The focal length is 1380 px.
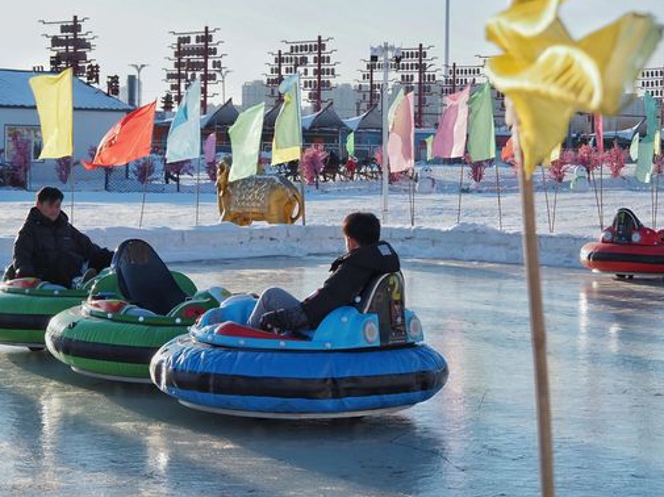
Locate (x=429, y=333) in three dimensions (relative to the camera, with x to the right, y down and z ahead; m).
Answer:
(0.87, 0.76, 12.26)

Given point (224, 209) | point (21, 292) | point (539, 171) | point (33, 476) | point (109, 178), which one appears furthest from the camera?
point (539, 171)

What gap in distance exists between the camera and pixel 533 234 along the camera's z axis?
104 inches

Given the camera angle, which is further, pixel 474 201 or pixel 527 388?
pixel 474 201

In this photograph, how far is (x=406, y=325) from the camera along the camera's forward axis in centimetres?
805

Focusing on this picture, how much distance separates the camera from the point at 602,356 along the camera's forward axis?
35.7 ft

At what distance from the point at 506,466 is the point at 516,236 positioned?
45.6ft

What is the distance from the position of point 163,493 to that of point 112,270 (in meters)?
3.64

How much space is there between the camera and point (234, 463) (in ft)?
23.2

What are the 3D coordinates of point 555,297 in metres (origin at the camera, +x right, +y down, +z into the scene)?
(2.49, 0.55, 15.33)

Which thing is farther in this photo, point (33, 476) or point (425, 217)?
point (425, 217)

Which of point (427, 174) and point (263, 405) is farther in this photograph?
point (427, 174)

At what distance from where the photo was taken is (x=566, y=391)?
30.5 feet

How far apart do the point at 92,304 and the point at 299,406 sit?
2335 mm

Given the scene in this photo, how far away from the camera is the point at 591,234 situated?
2165 centimetres

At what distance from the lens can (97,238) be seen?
20.4m

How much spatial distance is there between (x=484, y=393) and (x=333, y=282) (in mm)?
1829

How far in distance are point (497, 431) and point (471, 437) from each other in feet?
0.73

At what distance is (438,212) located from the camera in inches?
1253

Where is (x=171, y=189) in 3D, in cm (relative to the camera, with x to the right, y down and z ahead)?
(-495, -180, 4246)

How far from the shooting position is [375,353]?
7.82 meters

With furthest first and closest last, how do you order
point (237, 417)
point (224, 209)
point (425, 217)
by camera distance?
point (425, 217) > point (224, 209) > point (237, 417)

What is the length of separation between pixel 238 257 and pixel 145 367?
12386mm
